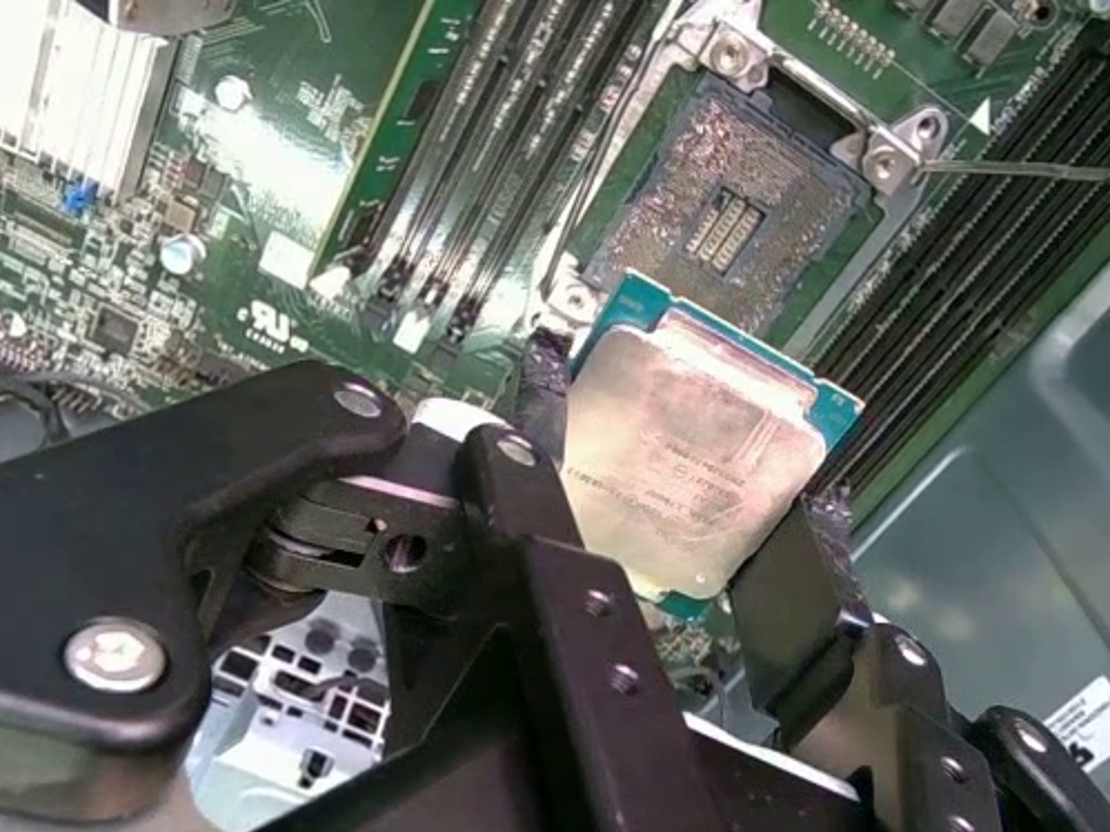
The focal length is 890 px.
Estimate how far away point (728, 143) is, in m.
0.21
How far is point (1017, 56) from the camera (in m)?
0.20
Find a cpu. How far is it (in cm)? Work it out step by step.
Pixel: (704, 457)
Edges: (568, 385), (781, 515)
Size in the image = √((781 − 568)² + (515 − 385)²) = 250 px
Actual size ≈ 4.2 cm
Distance from the camera = focal length × actual size / size in the image = 890 × 4.2 / 250 = 15.0 cm
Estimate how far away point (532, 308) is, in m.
0.24
